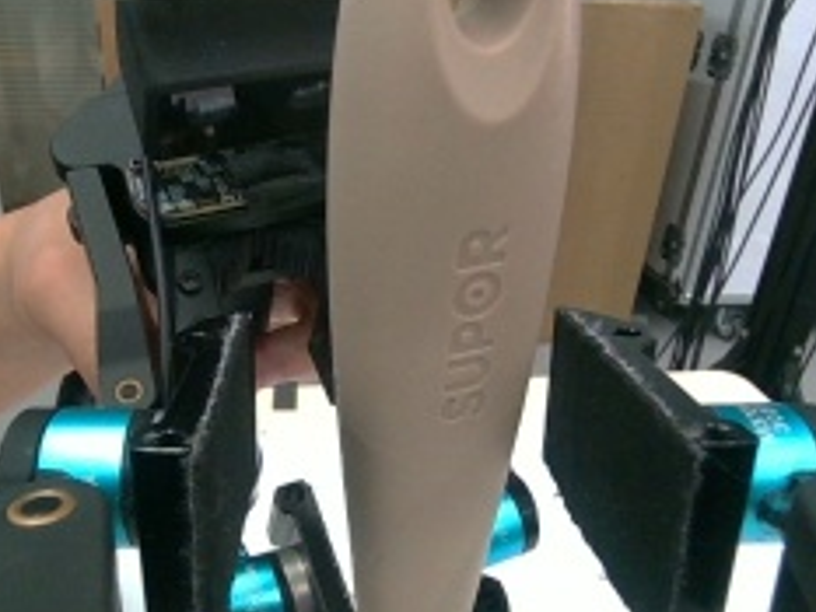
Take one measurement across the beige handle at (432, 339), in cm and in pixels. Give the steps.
Actual size ≈ 2.2 cm
Opposite edges: (336, 334), (535, 346)
Size in pixels = √((535 − 336)² + (346 − 334)²) = 199 px
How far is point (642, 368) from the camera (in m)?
0.09
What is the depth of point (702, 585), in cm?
7.5
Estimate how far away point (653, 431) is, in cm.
7.9
